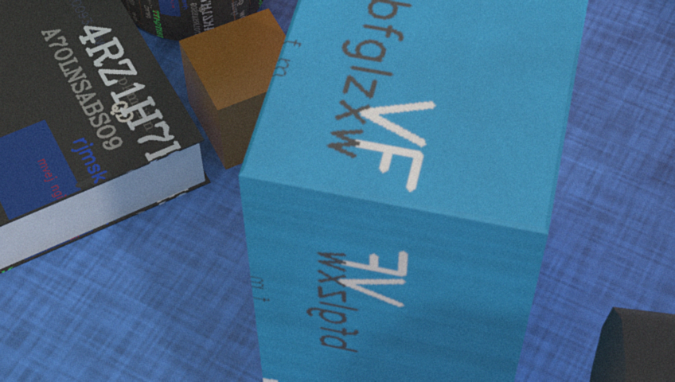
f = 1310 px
**Between the point at (x=262, y=6) and the cube at (x=232, y=79), what's the distance?
[a] 0.092 m
[b] 0.151 m**
a

**Between the point at (x=536, y=95) and the point at (x=206, y=181), what's the distance?
[a] 0.345 m
[b] 0.730 m**
a

**Between the point at (x=5, y=140) and the point at (x=133, y=167), what's the distance?
[a] 0.099 m
[b] 0.057 m**
b

